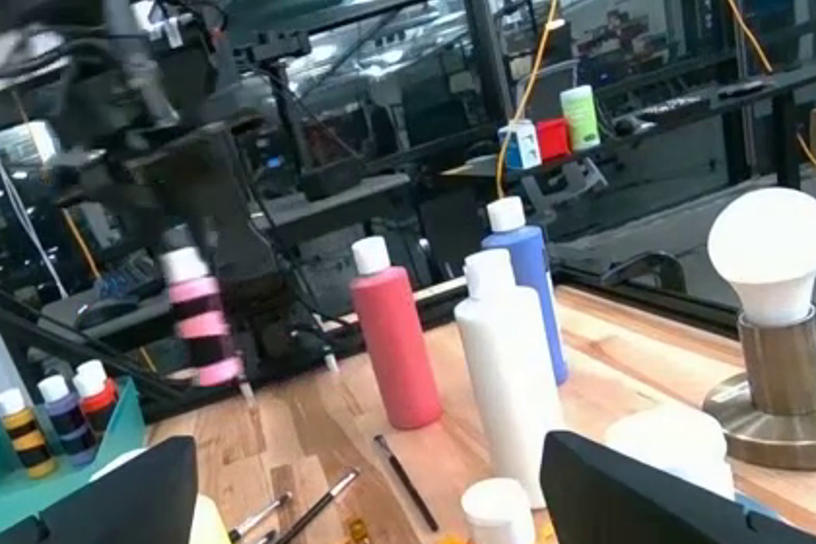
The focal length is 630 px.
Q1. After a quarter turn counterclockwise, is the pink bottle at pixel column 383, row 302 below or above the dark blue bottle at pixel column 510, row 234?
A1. below

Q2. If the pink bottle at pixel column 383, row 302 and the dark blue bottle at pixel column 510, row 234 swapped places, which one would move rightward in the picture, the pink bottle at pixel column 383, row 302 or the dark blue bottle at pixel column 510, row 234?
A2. the pink bottle

